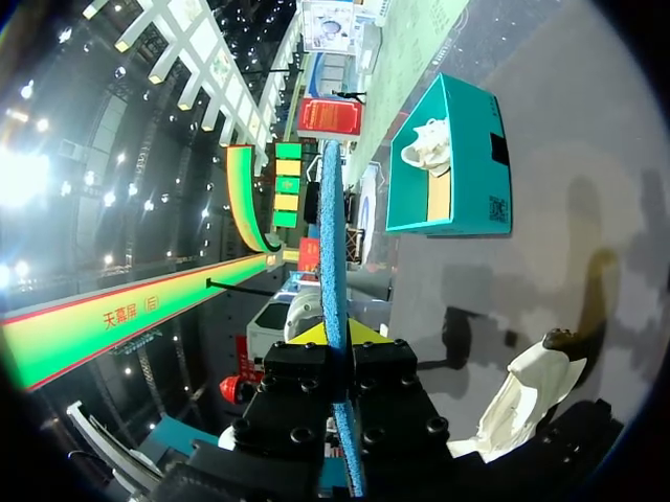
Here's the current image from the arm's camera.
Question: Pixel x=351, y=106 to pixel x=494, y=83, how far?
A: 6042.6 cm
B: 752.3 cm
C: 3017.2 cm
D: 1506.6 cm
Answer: B

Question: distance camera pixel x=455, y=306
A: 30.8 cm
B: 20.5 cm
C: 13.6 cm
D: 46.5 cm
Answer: D

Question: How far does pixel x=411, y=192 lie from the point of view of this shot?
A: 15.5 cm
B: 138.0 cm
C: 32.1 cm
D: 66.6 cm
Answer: D

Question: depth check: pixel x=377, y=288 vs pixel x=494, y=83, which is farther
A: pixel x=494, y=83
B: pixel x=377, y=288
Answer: B

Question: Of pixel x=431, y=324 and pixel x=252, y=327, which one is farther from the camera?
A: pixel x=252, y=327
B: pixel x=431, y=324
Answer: A

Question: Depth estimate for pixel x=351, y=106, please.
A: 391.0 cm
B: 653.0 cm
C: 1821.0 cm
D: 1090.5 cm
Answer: B

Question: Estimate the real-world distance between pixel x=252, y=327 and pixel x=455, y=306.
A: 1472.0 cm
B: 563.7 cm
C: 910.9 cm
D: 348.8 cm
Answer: B

